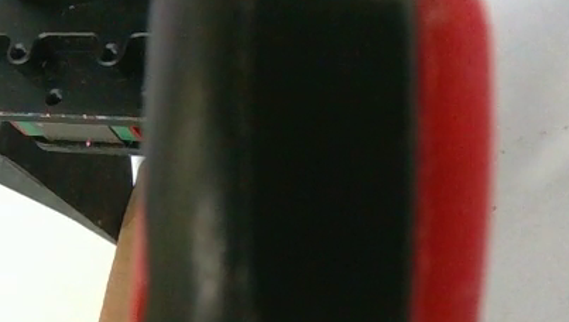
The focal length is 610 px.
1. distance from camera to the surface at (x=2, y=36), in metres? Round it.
Roughly 0.12 m from the viewpoint.
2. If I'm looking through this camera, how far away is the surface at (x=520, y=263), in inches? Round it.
13 in, roughly.
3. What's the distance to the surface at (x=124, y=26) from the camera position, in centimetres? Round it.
12 cm or so.
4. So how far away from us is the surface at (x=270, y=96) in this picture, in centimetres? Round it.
Somewhere near 4 cm.
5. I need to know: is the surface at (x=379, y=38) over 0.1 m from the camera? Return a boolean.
false
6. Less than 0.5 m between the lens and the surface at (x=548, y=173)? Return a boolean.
true
